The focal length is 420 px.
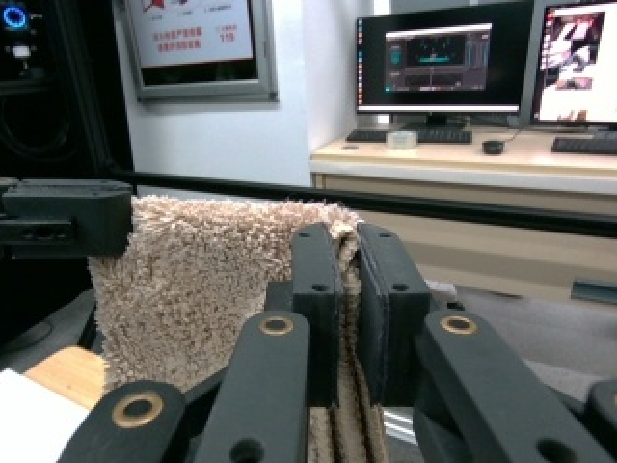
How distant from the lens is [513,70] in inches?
55.01

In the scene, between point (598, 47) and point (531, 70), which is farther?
point (531, 70)

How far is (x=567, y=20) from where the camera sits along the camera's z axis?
1261 mm

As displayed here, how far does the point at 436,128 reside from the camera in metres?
1.59

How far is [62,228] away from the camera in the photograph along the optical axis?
15.0cm

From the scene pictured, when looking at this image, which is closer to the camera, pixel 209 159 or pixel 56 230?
pixel 56 230

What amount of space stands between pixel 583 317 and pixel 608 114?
2.751 feet

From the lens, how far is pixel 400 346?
78 mm

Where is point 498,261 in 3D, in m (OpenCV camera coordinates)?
(0.584, 0.092, 1.292)

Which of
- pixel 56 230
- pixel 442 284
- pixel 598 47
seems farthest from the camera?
pixel 442 284

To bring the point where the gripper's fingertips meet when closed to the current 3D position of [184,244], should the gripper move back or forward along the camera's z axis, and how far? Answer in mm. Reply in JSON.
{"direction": "forward", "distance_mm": 46}

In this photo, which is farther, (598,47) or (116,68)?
(116,68)

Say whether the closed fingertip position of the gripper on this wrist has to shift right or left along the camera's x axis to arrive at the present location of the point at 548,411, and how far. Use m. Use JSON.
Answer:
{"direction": "right", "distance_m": 0.021}

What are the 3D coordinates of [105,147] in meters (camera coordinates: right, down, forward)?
(-0.722, -0.298, 1.474)

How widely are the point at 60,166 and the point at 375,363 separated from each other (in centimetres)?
168.7

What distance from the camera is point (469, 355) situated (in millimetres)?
62

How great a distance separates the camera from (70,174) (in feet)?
4.99

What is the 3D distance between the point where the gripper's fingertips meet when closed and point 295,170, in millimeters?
1358

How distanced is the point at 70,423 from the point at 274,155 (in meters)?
1.08

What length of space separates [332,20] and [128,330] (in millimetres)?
1464

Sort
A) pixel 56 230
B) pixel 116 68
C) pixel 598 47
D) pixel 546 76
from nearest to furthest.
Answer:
1. pixel 56 230
2. pixel 598 47
3. pixel 546 76
4. pixel 116 68

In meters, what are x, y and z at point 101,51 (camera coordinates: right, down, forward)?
(-0.726, -0.632, 1.449)

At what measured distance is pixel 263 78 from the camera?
53.55 inches

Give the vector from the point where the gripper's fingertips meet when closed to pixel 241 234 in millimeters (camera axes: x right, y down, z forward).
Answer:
(-30, -5, 28)

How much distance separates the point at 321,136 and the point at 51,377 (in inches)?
42.96

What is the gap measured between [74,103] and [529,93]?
152.0cm

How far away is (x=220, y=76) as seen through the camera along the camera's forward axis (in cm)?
142.8
